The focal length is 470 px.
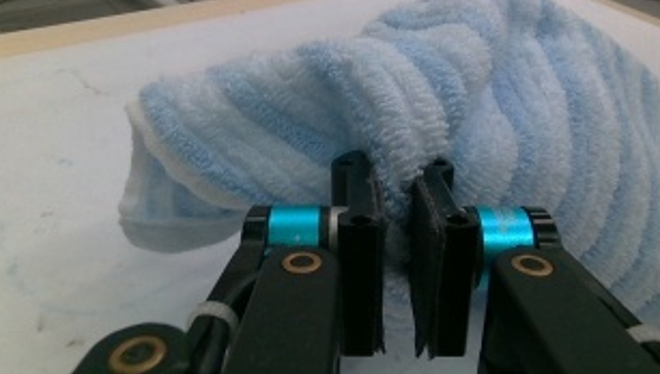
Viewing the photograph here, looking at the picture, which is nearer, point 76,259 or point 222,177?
point 222,177

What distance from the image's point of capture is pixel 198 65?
30.8 cm

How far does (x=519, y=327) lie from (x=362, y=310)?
2.8 centimetres

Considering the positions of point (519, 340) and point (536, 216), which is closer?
point (519, 340)

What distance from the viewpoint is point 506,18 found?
0.471ft

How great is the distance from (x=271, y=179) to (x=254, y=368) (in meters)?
0.075

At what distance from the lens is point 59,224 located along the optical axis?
19.9cm

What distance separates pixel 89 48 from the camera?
0.308 meters

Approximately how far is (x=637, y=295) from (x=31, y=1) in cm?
210.9

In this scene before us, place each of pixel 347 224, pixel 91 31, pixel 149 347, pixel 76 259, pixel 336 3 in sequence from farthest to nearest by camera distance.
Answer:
pixel 336 3 → pixel 91 31 → pixel 76 259 → pixel 347 224 → pixel 149 347

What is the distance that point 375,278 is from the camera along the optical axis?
0.262 ft

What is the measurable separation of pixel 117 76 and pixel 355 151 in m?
0.234

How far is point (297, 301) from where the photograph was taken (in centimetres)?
6.2

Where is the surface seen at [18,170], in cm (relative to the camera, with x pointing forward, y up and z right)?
(21.9, 0.8, -14.5)

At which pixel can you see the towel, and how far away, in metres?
(489,114), 0.118 metres

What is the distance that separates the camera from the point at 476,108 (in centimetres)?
11.9

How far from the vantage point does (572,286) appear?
0.064m

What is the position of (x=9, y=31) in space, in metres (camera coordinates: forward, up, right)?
(1.537, 0.516, -1.057)
